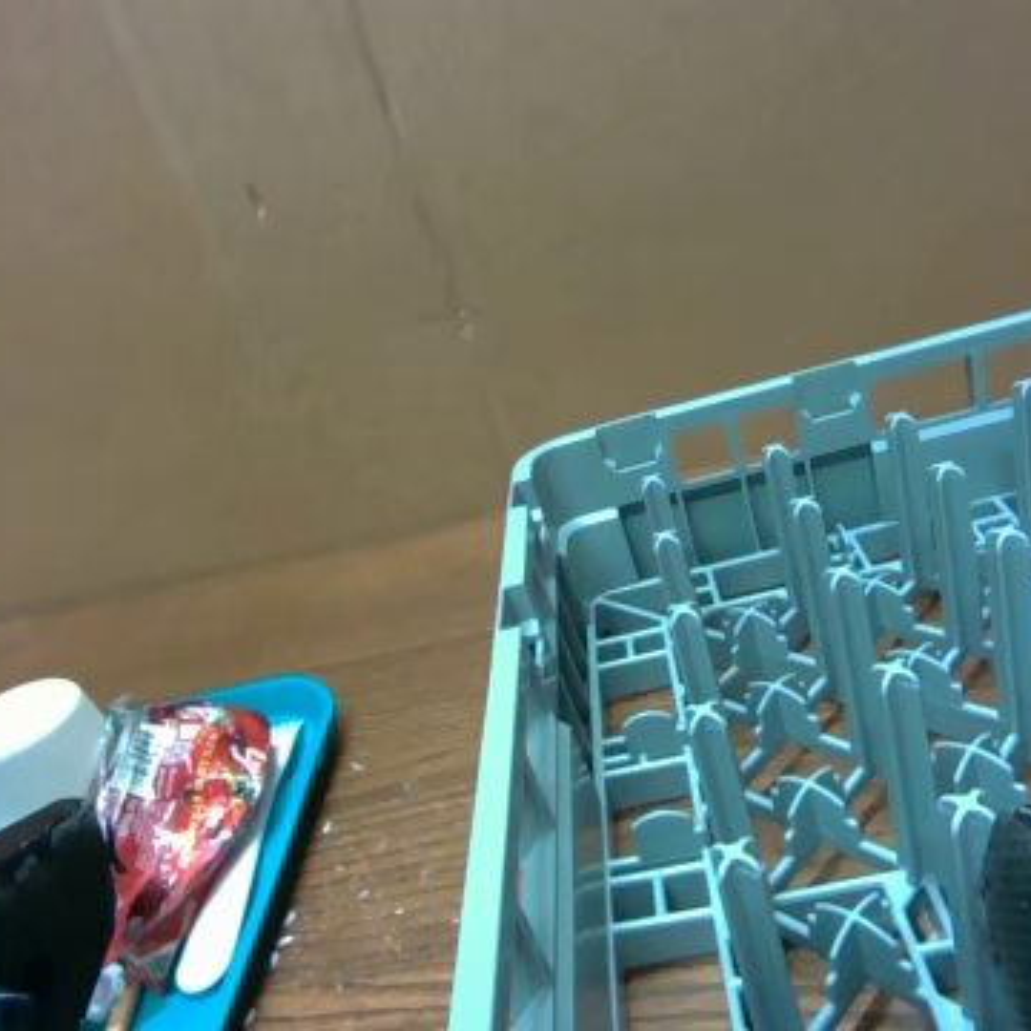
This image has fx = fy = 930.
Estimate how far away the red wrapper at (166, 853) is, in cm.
38.8
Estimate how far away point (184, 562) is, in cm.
69.8
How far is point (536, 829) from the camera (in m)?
0.234
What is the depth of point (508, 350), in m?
0.601
